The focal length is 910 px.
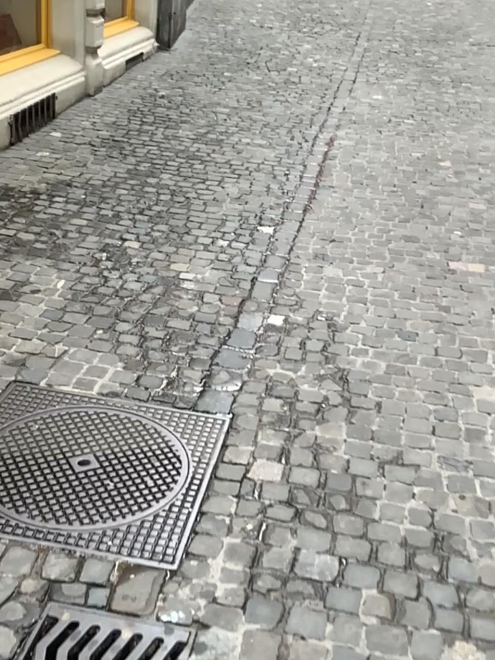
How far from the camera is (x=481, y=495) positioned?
9.30 ft

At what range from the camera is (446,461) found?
2994 millimetres

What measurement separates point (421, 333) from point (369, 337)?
231 mm

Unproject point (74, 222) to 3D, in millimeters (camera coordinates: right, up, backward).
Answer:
(-887, 554, -4655)

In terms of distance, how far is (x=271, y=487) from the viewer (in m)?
2.82

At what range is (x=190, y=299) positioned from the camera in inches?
157

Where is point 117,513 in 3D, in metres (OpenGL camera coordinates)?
(-0.38, -0.53, -2.65)

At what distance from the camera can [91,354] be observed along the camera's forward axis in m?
3.49

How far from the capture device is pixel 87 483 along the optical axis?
276 centimetres

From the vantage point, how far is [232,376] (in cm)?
344

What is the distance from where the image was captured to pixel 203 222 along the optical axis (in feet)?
15.8

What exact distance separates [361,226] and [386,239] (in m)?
0.21

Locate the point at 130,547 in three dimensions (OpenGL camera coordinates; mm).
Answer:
(-323, -598, -2514)

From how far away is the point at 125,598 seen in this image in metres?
2.34
